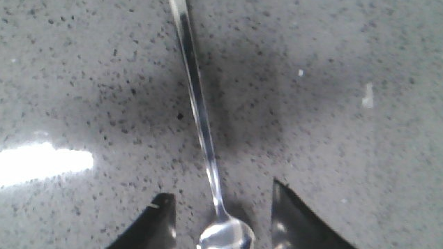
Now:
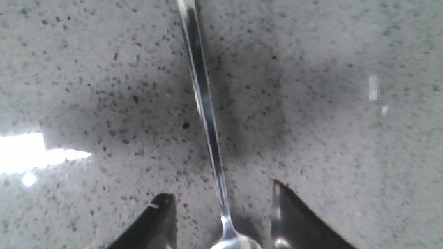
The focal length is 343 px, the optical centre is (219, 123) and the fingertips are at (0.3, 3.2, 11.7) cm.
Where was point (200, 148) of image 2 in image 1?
[193, 137]
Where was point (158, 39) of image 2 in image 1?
[153, 36]
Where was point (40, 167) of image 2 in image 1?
[47, 155]
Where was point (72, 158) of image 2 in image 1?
[76, 147]
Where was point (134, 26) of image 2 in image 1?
[132, 25]
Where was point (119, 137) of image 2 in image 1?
[119, 127]
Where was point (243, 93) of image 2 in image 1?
[232, 86]
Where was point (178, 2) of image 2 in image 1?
[171, 2]
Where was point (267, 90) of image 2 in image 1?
[254, 83]
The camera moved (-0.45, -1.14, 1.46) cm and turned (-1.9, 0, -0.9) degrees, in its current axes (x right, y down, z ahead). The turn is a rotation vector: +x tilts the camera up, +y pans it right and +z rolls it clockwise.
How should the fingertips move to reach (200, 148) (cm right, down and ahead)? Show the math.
Match in image 1: (193, 137)
Lens distortion: small
Corrected for the turn = (193, 137) rotated by (1.9, 0, 0.9) degrees = (193, 125)
Disparity in y = 125 − 148 = -23 px
Pixels from centre = 125 − 123 = 2 px
Depth = (focal length × move down − pixels from centre × move ahead) ÷ disparity = (343 × (-1.14) − 2 × 1.46) ÷ (-23) = (-391.02 − 2.92) ÷ (-23) = -393.94 ÷ (-23) = 17.1 cm
Right of the camera = (x − centre x) × depth ÷ focal length = (200 − 219) × 17.1 ÷ 343 = -0.9 cm
Down from the camera = (y − centre y) × depth ÷ focal length = (148 − 123) × 17.1 ÷ 343 = 1.2 cm
Offset = (right, down, depth) − fingertips = (-0.9, 1.2, 17.1) − (0.3, 3.2, 11.7) = (-1.2, -2.0, 5.4) cm
Between the fingers? no
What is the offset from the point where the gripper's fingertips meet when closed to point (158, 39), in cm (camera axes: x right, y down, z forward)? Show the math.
Match in image 1: (153, 36)
Lens distortion: small
Corrected for the turn = (153, 36) rotated by (1.9, 0, 0.9) degrees = (154, 23)
Disparity in y = 23 − 39 = -16 px
Pixels from centre = 23 − 123 = -100 px
Depth = (focal length × move down − pixels from centre × move ahead) ÷ disparity = (343 × (-1.14) − (-100) × 1.46) ÷ (-16) = (-391.02 − (-146)) ÷ (-16) = -245.02 ÷ (-16) = 15.3 cm
Right of the camera = (x − centre x) × depth ÷ focal length = (158 − 219) × 15.3 ÷ 343 = -2.7 cm
Down from the camera = (y − centre y) × depth ÷ focal length = (39 − 123) × 15.3 ÷ 343 = -3.7 cm
Offset = (right, down, depth) − fingertips = (-2.7, -3.7, 15.3) − (0.3, 3.2, 11.7) = (-3.0, -6.9, 3.6) cm
Between the fingers? no
